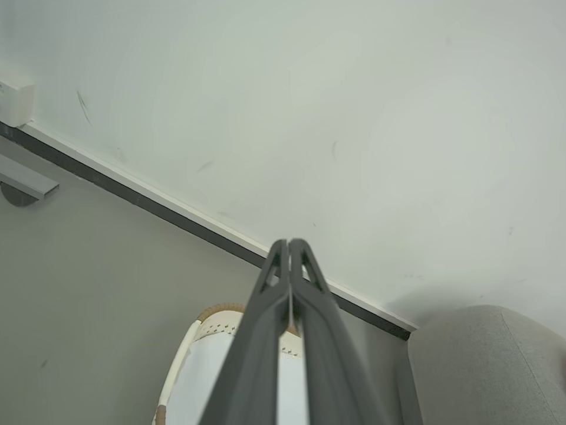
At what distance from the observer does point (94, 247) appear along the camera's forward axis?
1.860 ft

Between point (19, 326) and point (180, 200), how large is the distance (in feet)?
1.204

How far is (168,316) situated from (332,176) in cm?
42.9

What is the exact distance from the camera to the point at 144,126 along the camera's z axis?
0.583 m

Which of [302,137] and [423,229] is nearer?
[302,137]

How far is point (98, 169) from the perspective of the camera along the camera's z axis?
64.0cm

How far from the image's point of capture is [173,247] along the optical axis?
673mm

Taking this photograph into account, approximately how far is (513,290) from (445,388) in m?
0.349

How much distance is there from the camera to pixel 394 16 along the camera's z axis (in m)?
0.439

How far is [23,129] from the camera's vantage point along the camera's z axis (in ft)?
1.953

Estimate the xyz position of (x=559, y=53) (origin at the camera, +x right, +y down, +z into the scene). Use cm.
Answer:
(43.1, -24.9, 43.3)

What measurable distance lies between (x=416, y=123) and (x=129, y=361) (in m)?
0.642

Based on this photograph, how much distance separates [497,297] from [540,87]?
1.709 feet

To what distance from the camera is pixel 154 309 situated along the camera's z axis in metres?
0.544

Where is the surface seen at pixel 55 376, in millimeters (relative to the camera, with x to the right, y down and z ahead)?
(-332, 239, 394)

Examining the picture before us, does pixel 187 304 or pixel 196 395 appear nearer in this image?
pixel 196 395

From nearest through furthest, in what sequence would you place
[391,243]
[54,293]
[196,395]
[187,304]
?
[196,395] → [54,293] → [187,304] → [391,243]

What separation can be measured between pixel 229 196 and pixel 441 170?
0.443 m

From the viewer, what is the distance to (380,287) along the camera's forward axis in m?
0.758

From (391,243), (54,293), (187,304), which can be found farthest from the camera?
(391,243)

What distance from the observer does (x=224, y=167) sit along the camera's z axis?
61.5cm

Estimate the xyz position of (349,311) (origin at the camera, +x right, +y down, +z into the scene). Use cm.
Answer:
(19.3, 28.5, 81.4)
